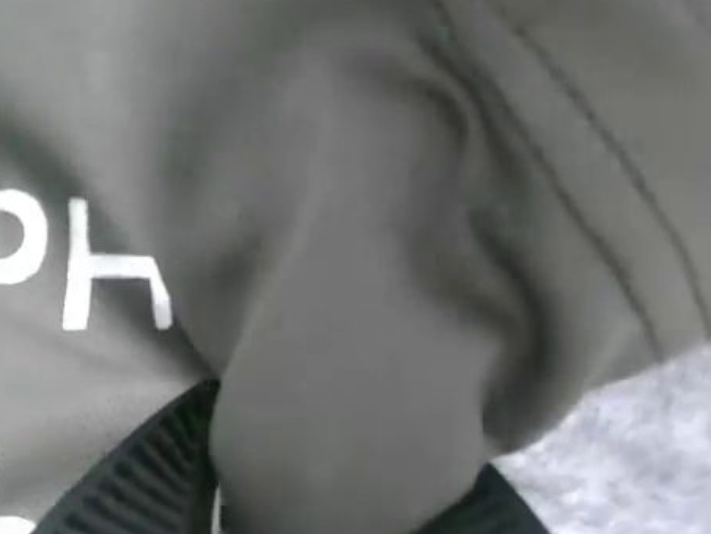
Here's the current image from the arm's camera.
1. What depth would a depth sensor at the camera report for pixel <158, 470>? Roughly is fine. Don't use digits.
ten centimetres
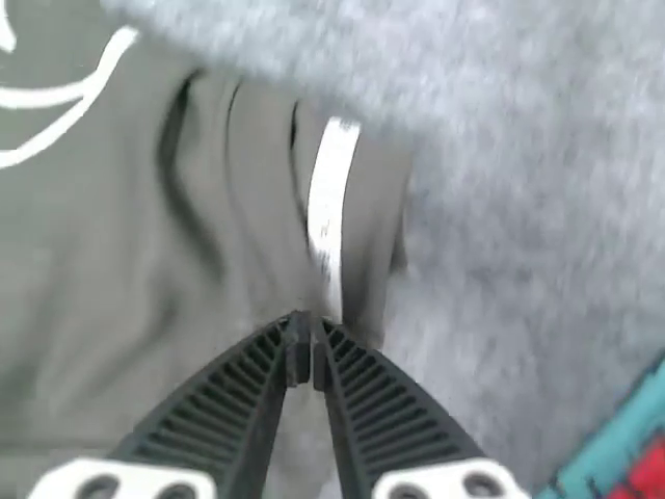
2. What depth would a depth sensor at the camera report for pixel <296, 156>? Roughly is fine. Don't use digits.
fifteen centimetres
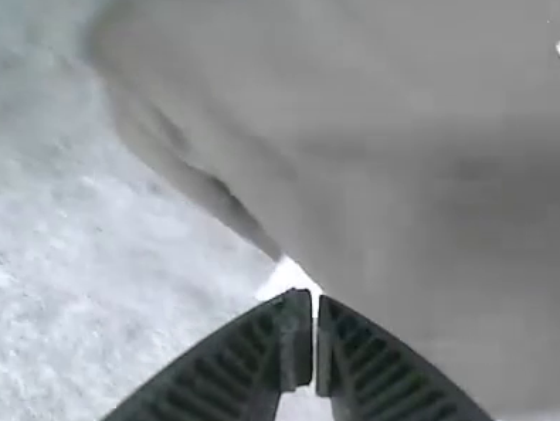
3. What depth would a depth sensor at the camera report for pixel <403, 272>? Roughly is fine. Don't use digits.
twenty centimetres
